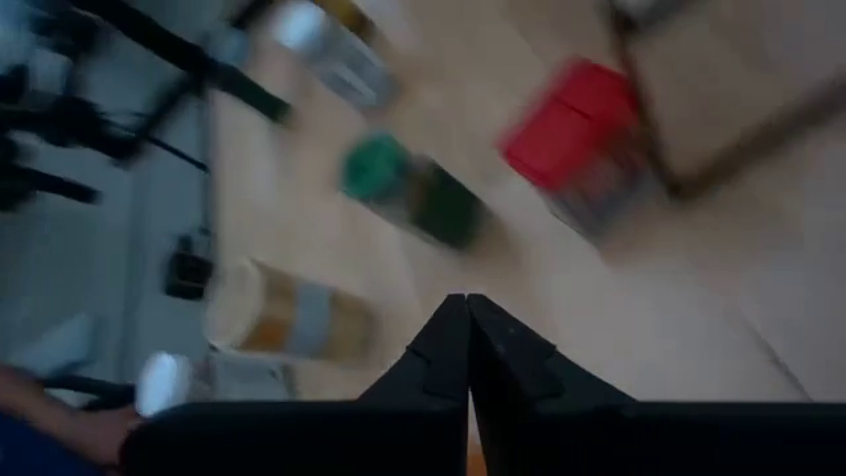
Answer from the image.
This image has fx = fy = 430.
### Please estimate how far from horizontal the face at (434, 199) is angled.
89°

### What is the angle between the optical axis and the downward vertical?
41°

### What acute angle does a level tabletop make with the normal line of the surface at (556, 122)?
89°

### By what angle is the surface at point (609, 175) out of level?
89°

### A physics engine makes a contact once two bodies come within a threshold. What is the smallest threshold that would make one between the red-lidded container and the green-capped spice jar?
49 millimetres

